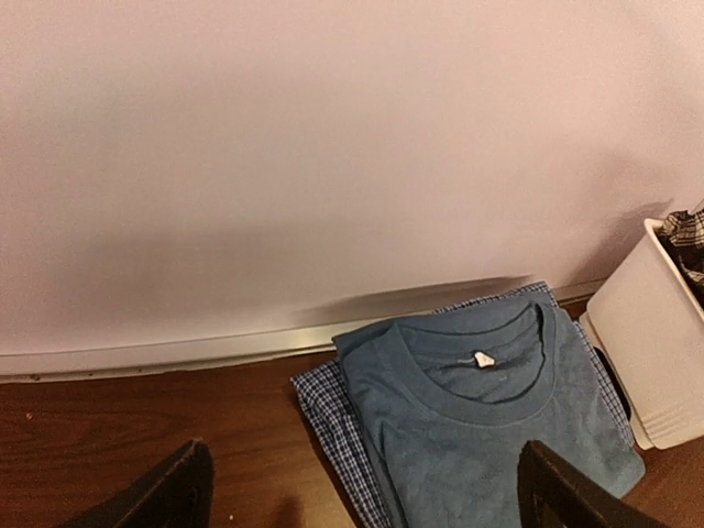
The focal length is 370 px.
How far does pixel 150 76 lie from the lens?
137mm

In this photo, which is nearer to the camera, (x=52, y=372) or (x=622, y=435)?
(x=52, y=372)

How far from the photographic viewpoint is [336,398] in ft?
0.899

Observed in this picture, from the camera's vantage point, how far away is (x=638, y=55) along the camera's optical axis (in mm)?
195

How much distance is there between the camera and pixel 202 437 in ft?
0.875

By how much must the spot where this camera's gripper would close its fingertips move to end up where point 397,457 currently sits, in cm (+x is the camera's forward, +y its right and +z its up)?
(14.3, 2.4, -7.3)

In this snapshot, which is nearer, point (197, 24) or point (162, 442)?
point (197, 24)

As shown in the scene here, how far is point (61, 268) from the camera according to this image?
20.2 centimetres

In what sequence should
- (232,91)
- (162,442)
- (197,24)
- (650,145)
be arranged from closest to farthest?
(197,24), (232,91), (162,442), (650,145)

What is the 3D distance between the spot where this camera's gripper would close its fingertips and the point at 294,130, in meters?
0.168

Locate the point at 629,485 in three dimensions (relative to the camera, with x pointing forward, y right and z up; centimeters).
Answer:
(23.9, 24.6, -19.3)

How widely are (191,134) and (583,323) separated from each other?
0.497 meters

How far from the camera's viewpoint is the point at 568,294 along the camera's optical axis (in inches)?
19.19

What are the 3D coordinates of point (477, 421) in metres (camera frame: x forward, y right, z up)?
(0.262, 0.091, -0.114)

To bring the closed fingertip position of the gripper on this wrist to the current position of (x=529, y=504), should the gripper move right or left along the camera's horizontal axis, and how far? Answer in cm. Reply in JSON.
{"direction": "right", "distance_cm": 4.5}

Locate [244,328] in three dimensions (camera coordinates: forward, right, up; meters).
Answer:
(0.333, -0.109, -0.050)

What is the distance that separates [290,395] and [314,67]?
258 mm

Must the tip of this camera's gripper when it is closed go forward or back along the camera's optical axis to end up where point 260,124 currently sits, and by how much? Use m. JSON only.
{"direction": "forward", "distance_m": 0.087}

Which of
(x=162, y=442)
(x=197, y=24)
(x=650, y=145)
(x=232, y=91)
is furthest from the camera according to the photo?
(x=650, y=145)

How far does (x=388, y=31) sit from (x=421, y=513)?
0.946 ft

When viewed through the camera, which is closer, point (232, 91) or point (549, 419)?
point (232, 91)

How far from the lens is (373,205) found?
0.836ft

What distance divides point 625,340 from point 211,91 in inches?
19.10

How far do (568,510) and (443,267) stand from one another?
297 mm

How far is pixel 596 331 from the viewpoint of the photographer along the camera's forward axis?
0.417m

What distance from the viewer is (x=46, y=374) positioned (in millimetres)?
252

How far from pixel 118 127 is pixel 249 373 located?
0.759 ft
